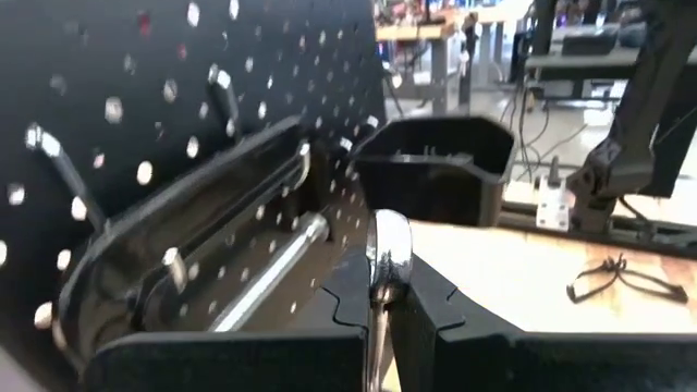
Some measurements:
> Please identify which of the surface at x=559, y=297 and the surface at x=401, y=122 is nearest the camera.
The surface at x=401, y=122 is closer.
> What is the depth value of the surface at x=216, y=125? A rough figure will do.
Roughly 164 mm.
> Does the camera see the surface at x=601, y=292 from a shorter distance than the surface at x=469, y=20? Answer yes or no.
Yes
> what depth is the surface at x=672, y=33 at
A rough figure will do.
It's 412 mm away.
> More than 1300 mm between the camera and the surface at x=443, y=108? Answer yes or no.
Yes
